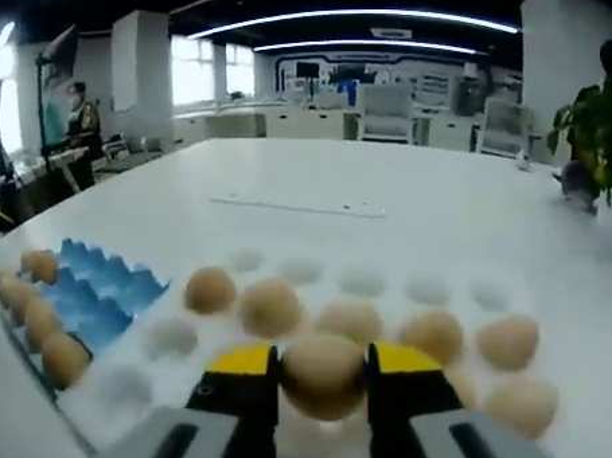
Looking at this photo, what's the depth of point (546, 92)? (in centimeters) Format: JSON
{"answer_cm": 187.3}
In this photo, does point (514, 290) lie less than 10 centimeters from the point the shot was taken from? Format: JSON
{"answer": false}
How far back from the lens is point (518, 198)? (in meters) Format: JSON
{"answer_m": 0.452}
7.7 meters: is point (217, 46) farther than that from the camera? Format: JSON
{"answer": false}
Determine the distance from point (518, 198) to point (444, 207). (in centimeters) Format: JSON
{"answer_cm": 20.8}
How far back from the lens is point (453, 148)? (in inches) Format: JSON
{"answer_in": 86.8}
